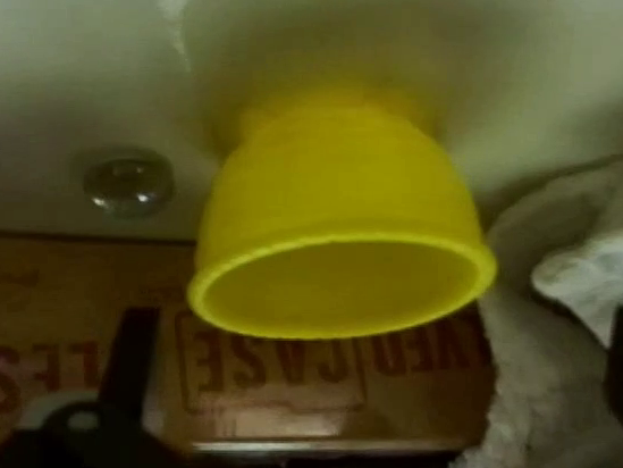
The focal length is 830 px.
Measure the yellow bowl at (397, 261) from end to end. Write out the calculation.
Actual size ≈ 5.0 cm
Edge pixels: (204, 215), (477, 215)
Size in pixels = 477 - 204 = 273 px
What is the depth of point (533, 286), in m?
0.204
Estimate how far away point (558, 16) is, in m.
0.141
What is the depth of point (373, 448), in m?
0.210
